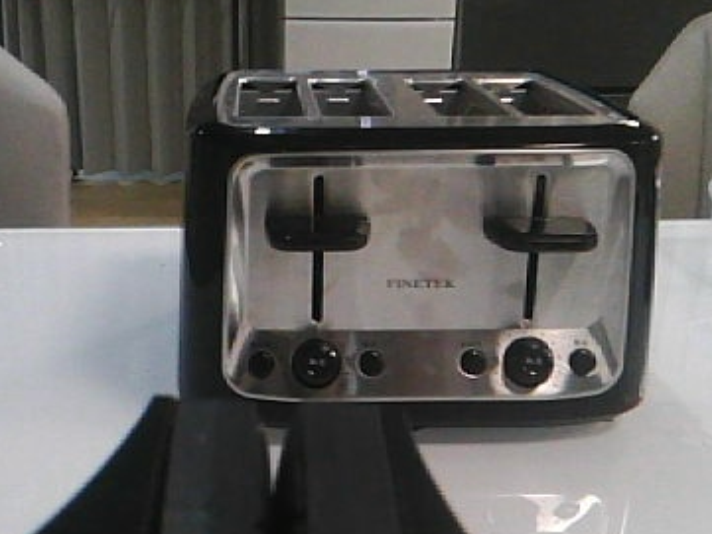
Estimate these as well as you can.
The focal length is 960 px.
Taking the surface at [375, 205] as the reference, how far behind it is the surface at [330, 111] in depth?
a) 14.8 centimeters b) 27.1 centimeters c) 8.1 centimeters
c) 8.1 centimeters
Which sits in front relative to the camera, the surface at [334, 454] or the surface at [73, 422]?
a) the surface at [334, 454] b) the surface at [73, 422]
a) the surface at [334, 454]
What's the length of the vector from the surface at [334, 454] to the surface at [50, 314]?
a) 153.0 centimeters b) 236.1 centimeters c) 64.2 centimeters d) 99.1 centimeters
c) 64.2 centimeters
